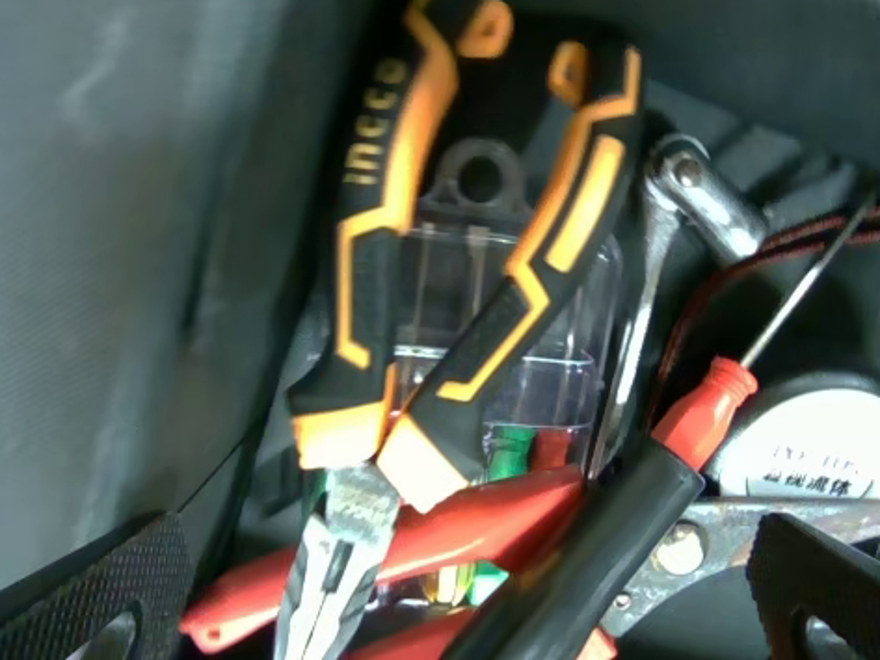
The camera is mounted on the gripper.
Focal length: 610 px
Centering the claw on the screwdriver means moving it 5 cm right and 0 cm up.
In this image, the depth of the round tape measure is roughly 14 cm.
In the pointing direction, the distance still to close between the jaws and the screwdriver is 4 cm.
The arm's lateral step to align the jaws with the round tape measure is 8 cm right.
